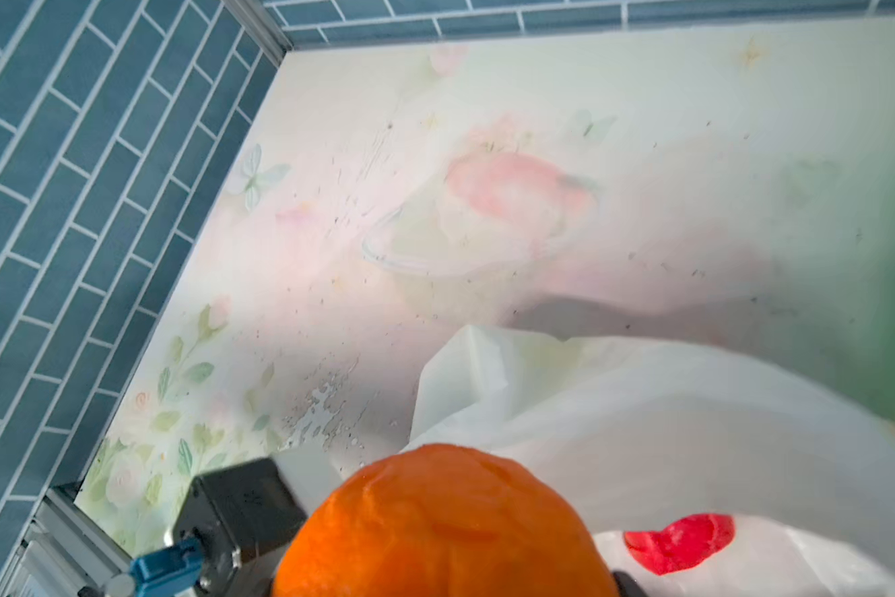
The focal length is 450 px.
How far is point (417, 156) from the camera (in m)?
0.565
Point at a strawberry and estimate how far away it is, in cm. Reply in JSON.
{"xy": [679, 542], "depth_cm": 30.9}
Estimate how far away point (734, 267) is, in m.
0.382
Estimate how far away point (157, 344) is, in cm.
65.0
